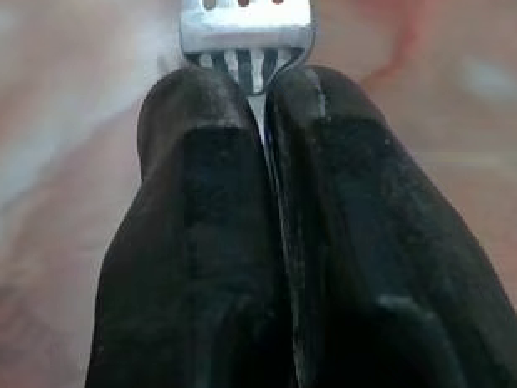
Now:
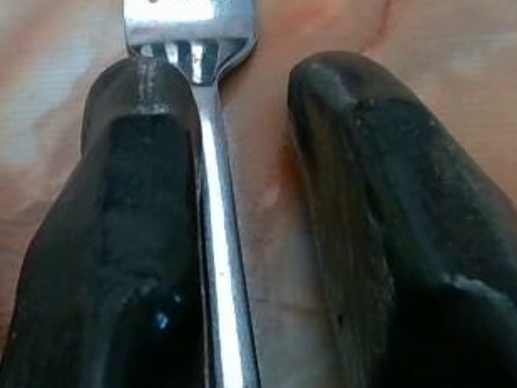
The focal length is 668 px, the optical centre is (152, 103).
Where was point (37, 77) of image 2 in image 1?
[7, 161]
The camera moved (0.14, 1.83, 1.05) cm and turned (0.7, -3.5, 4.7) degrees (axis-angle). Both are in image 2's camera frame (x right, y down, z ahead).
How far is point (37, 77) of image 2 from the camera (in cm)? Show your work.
Same point in image 1: (7, 161)
Lens distortion: small
Without the rotation = (7, 161) rotated by (-0.7, 3.5, -4.7) degrees = (55, 178)
Parallax in y = 178 − 77 = 101 px
Pixels from centre = 178 − 103 = 75 px
Depth = (focal length × move down − pixels from centre × move ahead) / parallax = (668 × 1.83 − 75 × 1.05) / 101 = (1222.44 − 78.75) / 101 = 1143.69 / 101 = 11.3 cm
